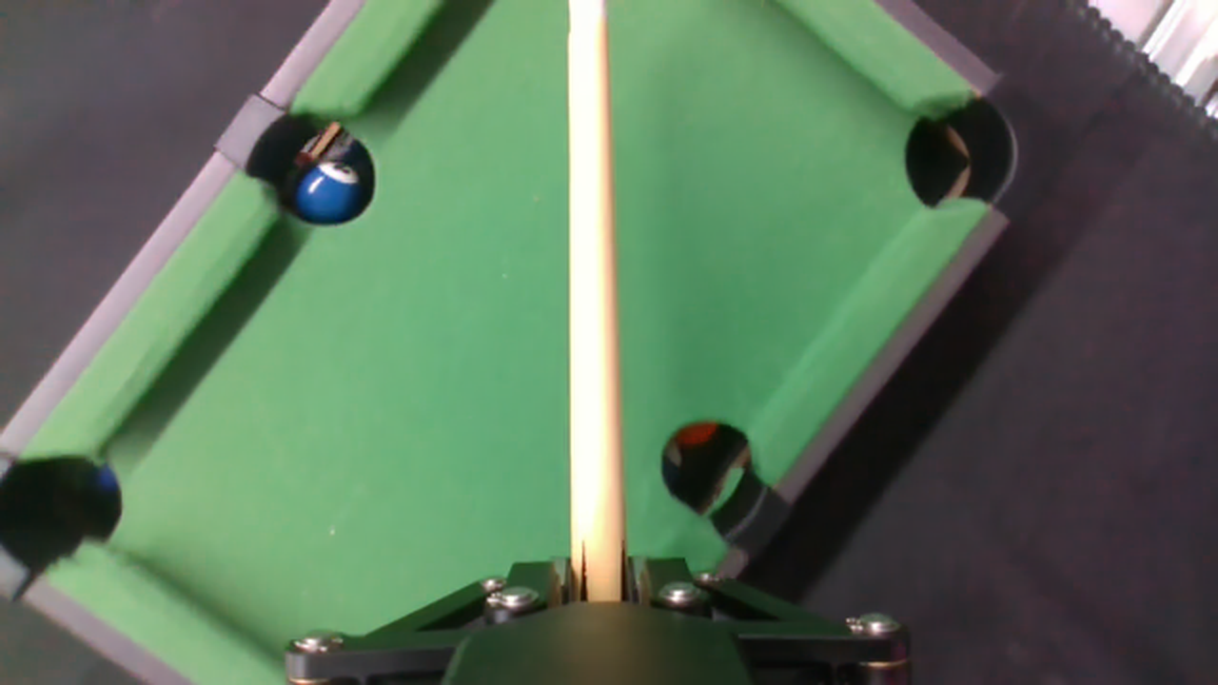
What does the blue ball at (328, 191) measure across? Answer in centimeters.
2.3 centimeters.
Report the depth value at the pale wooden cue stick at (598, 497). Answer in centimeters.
17.6 centimeters.
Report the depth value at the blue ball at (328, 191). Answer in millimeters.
308 millimeters.
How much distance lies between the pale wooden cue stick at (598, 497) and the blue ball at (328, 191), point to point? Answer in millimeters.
185 millimeters.
